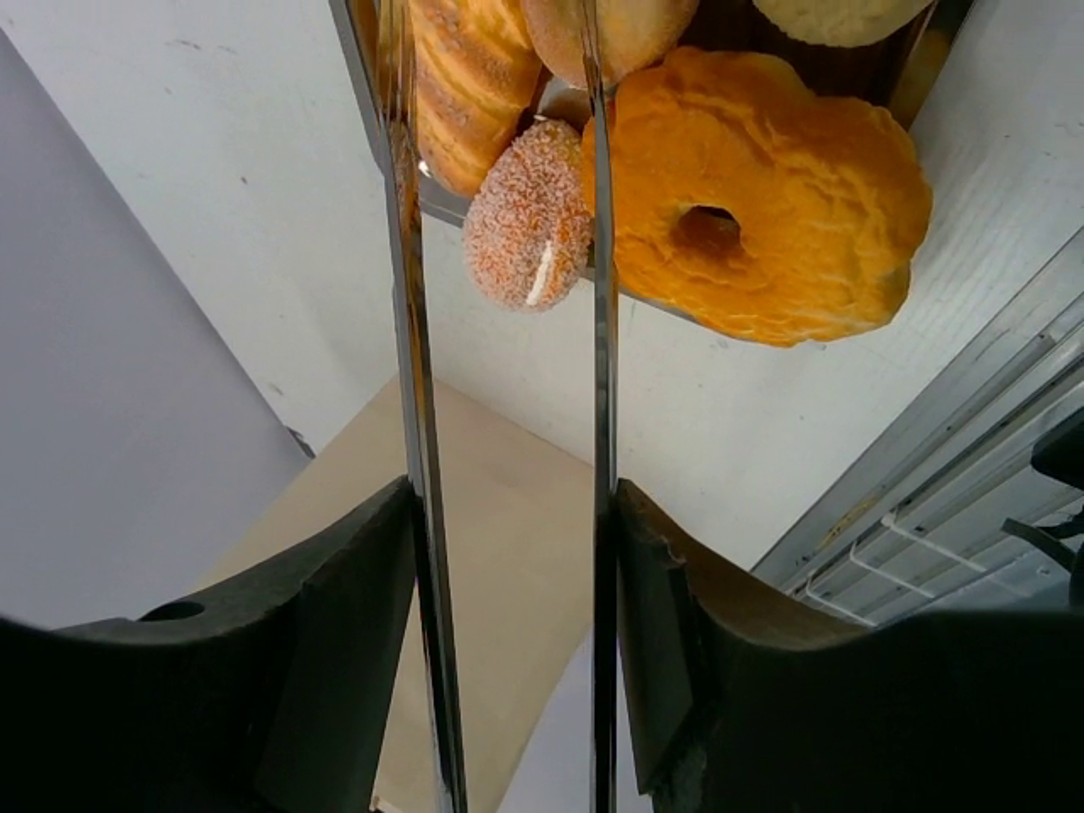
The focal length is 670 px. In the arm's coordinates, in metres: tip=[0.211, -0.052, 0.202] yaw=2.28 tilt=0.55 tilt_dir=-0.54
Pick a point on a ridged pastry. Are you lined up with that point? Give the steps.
Ridged pastry: pixel (822, 187)
Going straight down, the gripper lands at: (748, 139)
Error right in the picture ≈ 0.028 m
Error up in the picture ≈ -0.004 m
Picture right, in the arm's axes = (cos(yaw), sin(yaw)) = (cos(2.28), sin(2.28)) = (-0.651, 0.759)
Picture up, in the arm's axes = (-sin(yaw), cos(yaw)) = (-0.759, -0.651)
Move = error right * picture right + error up * picture up = 0.028 * (-0.651, 0.759) + (-0.004) * (-0.759, -0.651) = (-0.015, 0.024) m
Target = tip + move = (0.211, -0.052) + (-0.015, 0.024) = (0.196, -0.028) m
Length of the move = sqrt((-0.015)^2 + 0.024^2) = 0.028 m
Lined up (within 0.02 m)? 0.028 >= 0.02, so no
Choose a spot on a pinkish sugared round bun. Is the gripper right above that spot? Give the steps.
Pinkish sugared round bun: pixel (529, 221)
Going straight down, the gripper lands at: (748, 139)
Error right in the picture ≈ -0.084 m
Error up in the picture ≈ -0.081 m
Picture right, in the arm's axes = (cos(yaw), sin(yaw)) = (cos(2.28), sin(2.28)) = (-0.651, 0.759)
Picture up, in the arm's axes = (-sin(yaw), cos(yaw)) = (-0.759, -0.651)
Move = error right * picture right + error up * picture up = -0.084 * (-0.651, 0.759) + (-0.081) * (-0.759, -0.651) = (0.116, -0.011) m
Target = tip + move = (0.211, -0.052) + (0.116, -0.011) = (0.327, -0.063) m
Length of the move = sqrt(0.116^2 + (-0.011)^2) = 0.117 m
Lined up (within 0.02 m)? 0.117 >= 0.02, so no
